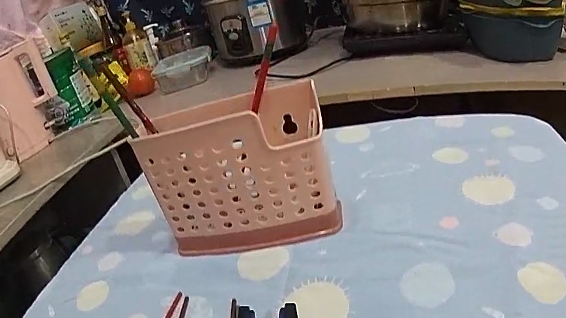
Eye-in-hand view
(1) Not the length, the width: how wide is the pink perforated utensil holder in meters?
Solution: Approximately 0.180m.
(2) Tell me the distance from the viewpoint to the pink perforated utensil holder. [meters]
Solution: Approximately 0.383m.
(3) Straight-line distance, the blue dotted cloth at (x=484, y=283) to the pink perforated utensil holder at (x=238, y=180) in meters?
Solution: Approximately 0.241m.
